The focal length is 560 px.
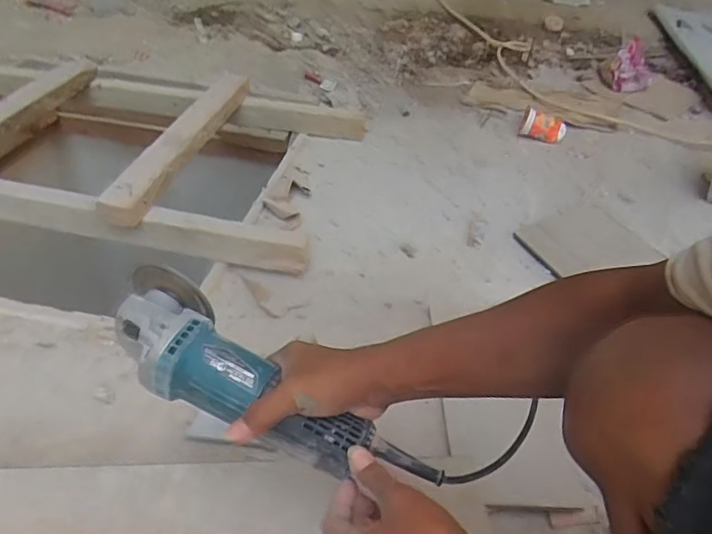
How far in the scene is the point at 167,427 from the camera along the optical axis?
708 millimetres

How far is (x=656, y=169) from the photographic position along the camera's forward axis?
3.776ft

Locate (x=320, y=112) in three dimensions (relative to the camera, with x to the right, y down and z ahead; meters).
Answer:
(-0.081, -0.356, 1.301)

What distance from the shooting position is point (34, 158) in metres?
1.53

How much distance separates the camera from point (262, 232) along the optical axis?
0.89 meters

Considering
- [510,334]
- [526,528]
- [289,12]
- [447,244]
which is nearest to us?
[510,334]

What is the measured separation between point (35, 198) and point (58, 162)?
28.14 inches

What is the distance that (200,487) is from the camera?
1.853 ft

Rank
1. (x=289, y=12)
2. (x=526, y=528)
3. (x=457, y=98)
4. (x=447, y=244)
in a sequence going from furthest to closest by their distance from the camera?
1. (x=289, y=12)
2. (x=457, y=98)
3. (x=447, y=244)
4. (x=526, y=528)

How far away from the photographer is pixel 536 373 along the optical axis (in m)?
0.41

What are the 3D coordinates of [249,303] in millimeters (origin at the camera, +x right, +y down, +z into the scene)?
(-163, 56, 867)

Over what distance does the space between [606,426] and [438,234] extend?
0.73 meters

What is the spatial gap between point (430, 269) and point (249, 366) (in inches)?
20.60

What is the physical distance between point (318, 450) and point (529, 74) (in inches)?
51.51

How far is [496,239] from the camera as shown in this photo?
1.01 m

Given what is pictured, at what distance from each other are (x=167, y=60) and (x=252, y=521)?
1.32m

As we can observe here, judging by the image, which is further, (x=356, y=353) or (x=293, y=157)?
(x=293, y=157)

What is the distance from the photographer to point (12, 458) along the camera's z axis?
0.67m

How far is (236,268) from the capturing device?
3.008ft

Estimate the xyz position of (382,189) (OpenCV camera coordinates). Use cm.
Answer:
(5.3, -15.3, 110.7)

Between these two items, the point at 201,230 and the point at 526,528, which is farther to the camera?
the point at 201,230

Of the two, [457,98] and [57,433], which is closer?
[57,433]

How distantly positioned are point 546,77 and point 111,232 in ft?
3.56
